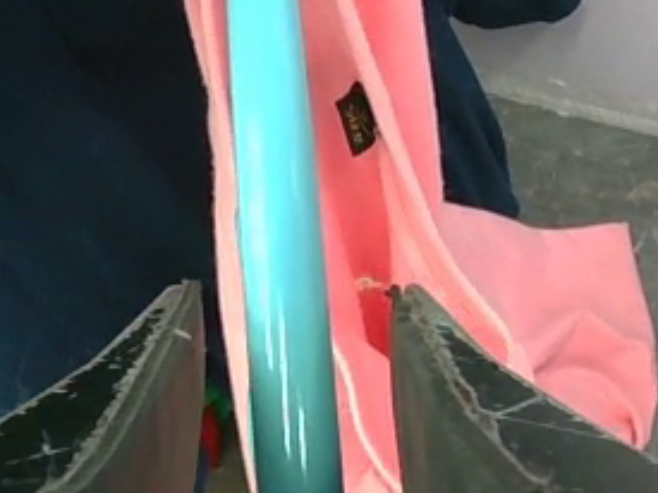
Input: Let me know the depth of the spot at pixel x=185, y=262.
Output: approx. 0.393 meters
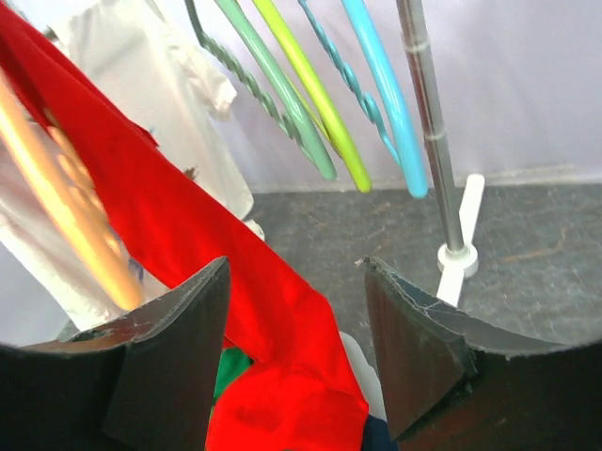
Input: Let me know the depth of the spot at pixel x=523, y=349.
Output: approx. 0.059 meters
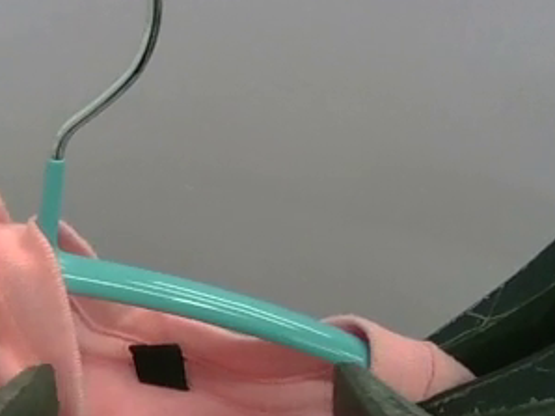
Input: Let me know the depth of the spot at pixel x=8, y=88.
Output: approx. 0.681 meters
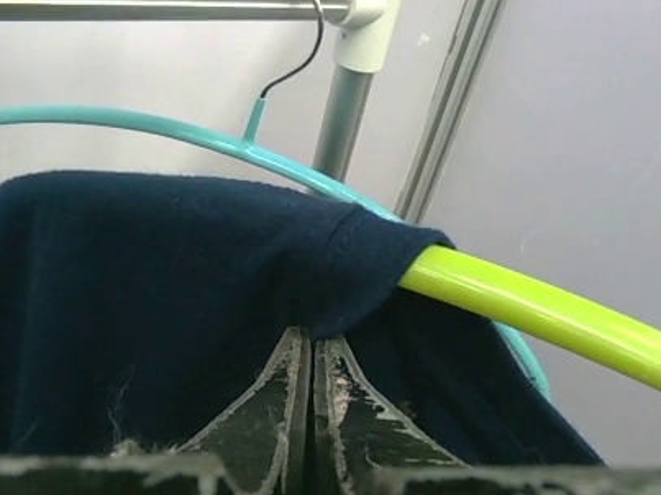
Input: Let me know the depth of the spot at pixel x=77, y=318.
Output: approx. 0.155 meters
